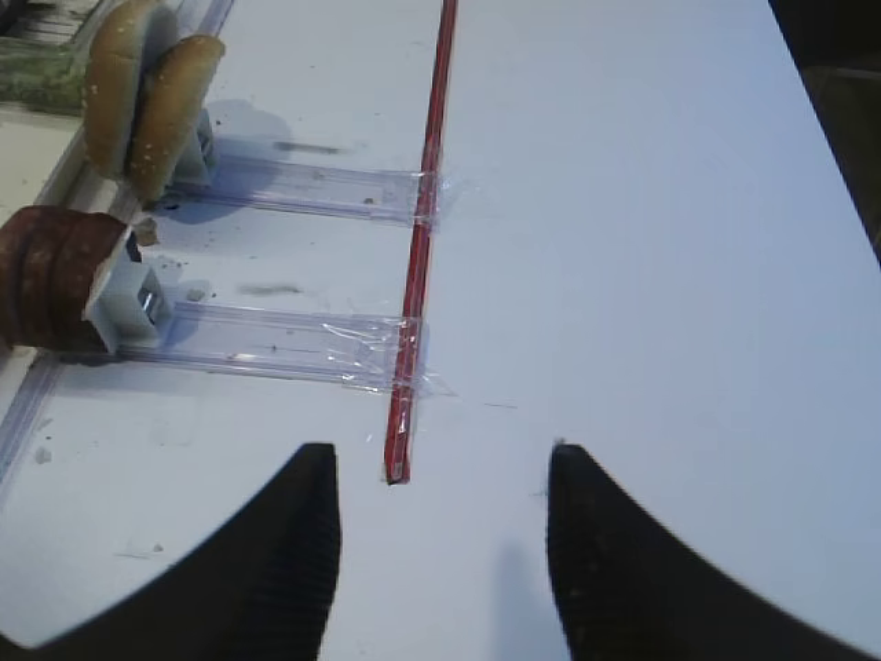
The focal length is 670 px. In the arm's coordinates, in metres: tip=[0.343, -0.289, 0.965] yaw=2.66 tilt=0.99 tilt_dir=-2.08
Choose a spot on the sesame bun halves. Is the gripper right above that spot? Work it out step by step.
Sesame bun halves: pixel (149, 86)
Spot straight below the gripper: (419, 626)
Error right in the image ≈ -0.133 m
Error up in the image ≈ 0.218 m
Image right, in the arm's axes = (cos(yaw), sin(yaw)) = (cos(2.66), sin(2.66)) = (-0.886, 0.463)
Image up, in the arm's axes = (-sin(yaw), cos(yaw)) = (-0.463, -0.886)
Move = error right * image right + error up * image up = -0.133 * (-0.886, 0.463) + 0.218 * (-0.463, -0.886) = (0.017, -0.255) m
New position = tip + move = (0.343, -0.289) + (0.017, -0.255) = (0.360, -0.544) m
Distance to move = sqrt(0.017^2 + (-0.255)^2) = 0.256 m
Lined up (within 0.02 m)? 0.256 >= 0.02, so no
